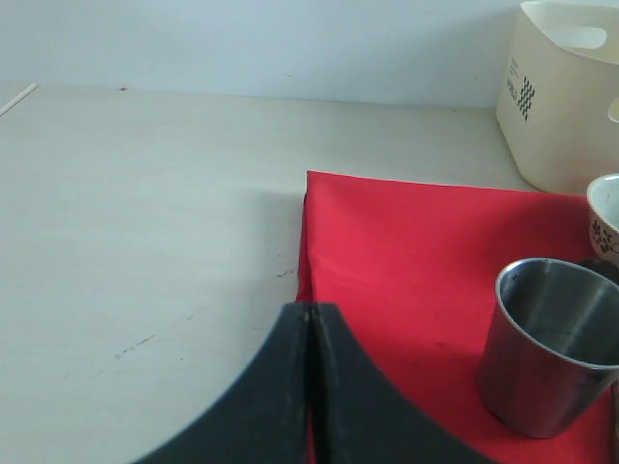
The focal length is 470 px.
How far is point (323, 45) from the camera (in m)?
0.61
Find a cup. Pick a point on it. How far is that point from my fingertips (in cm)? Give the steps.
Where the fingertips would meet: pixel (314, 337), depth ≈ 12.0 cm
Cup: pixel (556, 338), depth ≈ 29.8 cm
Ahead = object depth - fingertip depth = 29.8 - 12.0 = 17.8 cm
Right of the fingertips ≈ 15.3 cm
Down from the fingertips ≈ 4.8 cm
Straight-line distance = sqrt(ahead^2 + right^2 + down^2) = sqrt(17.8^2 + 15.3^2 + 4.8^2) = 24.0 cm
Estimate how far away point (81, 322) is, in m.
0.33
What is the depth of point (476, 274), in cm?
38.1
